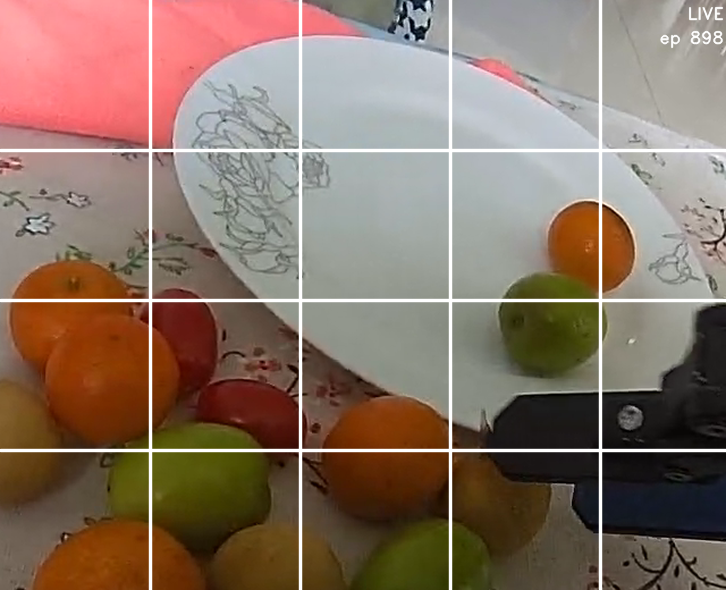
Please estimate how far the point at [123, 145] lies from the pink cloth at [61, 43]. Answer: about 4.6 centimetres
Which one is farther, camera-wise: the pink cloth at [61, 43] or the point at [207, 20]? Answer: the point at [207, 20]
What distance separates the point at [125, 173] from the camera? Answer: about 28.3 centimetres
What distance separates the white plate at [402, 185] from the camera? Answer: about 30.7 centimetres
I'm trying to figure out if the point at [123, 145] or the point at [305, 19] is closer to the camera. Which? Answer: the point at [123, 145]
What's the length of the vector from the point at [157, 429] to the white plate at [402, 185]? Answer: about 15.3 centimetres
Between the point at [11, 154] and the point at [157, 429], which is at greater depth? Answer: the point at [11, 154]
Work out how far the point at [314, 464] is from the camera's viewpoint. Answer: about 21.1 centimetres
